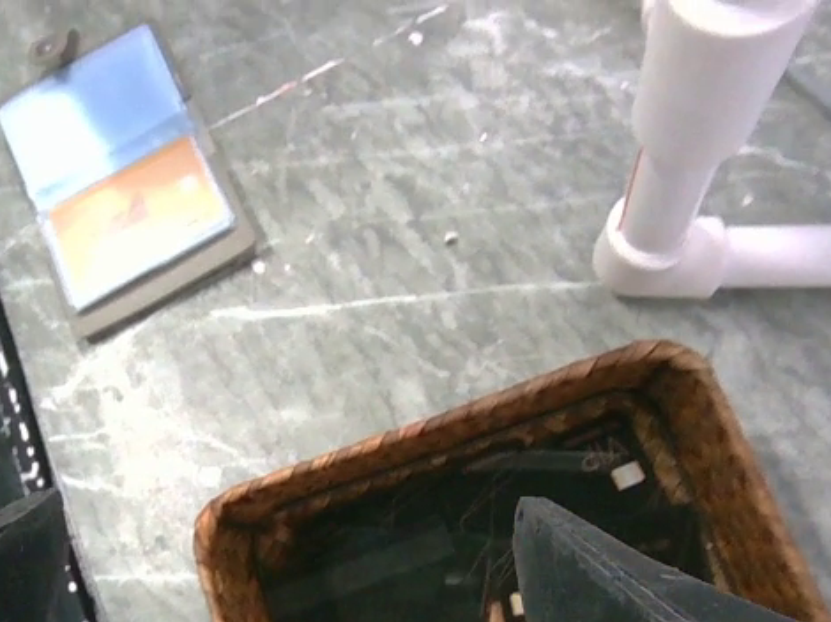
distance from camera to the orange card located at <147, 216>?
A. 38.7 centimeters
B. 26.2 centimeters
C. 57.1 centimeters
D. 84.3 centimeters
A
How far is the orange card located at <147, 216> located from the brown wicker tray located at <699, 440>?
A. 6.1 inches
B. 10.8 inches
B
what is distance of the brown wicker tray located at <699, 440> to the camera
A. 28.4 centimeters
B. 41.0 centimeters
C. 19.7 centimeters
A
